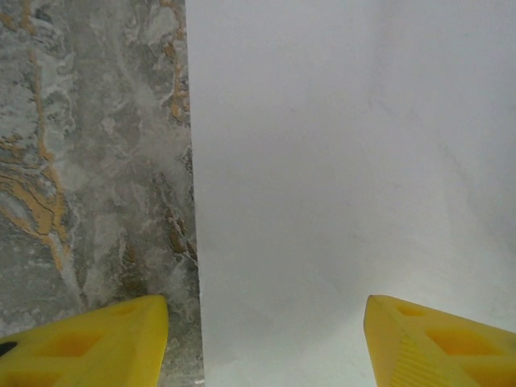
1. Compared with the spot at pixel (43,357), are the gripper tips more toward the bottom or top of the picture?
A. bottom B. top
B
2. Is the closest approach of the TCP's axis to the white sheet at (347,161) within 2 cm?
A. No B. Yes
A
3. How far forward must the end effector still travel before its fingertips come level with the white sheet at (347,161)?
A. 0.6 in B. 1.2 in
B
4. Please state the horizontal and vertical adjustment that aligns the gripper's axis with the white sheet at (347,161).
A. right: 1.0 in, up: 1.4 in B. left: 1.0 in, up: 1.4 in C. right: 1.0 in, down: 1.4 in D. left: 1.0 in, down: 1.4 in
A
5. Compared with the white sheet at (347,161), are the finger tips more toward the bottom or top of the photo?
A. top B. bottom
B
